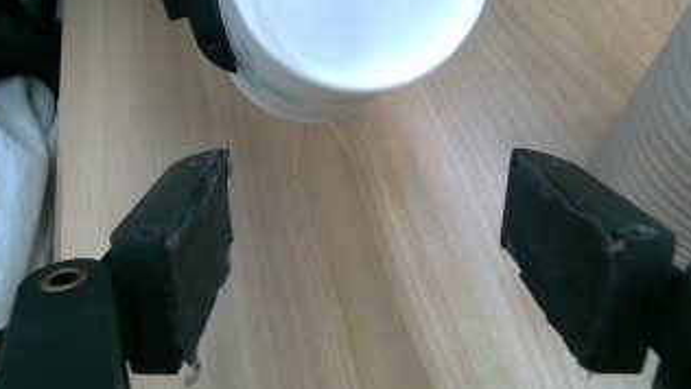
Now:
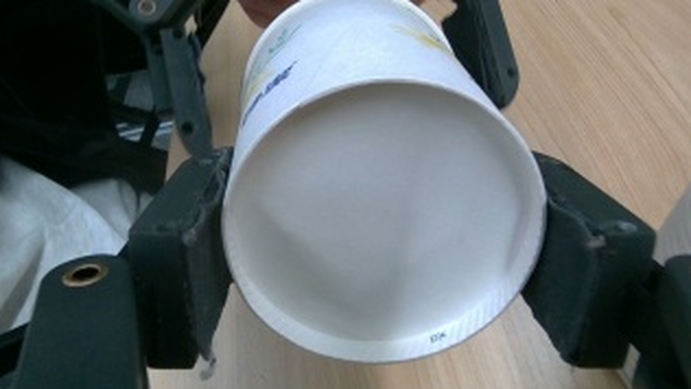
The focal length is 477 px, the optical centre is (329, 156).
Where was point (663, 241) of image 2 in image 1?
[676, 41]
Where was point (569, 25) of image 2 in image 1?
out of view
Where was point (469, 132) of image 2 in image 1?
moved
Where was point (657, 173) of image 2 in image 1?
out of view
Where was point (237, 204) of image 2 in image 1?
moved
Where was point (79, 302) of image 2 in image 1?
on the gripper
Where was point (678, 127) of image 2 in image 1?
out of view
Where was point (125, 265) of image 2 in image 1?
on the gripper
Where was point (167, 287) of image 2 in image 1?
on the gripper
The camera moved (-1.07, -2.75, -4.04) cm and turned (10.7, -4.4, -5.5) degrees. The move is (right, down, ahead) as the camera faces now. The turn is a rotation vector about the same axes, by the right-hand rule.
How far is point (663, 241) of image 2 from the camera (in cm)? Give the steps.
In image 1: (676, 41)
Lens distortion: small
Corrected for the turn = (676, 41) rotated by (-10.7, 4.4, 5.5) degrees = (733, 164)
Disparity in y = 164 − 241 = -77 px
Pixels from centre = 164 − 156 = 8 px
Depth = (focal length × move down − pixels from centre × move ahead) / disparity = (477 × (-2.75) − 8 × (-4.04)) / (-77) = (-1311.75 − (-32.32)) / (-77) = -1279.43 / (-77) = 16.6 cm
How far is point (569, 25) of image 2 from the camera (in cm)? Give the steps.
In image 1: out of view, so can't triangulate
Depth by eye ≈ 35.7 cm
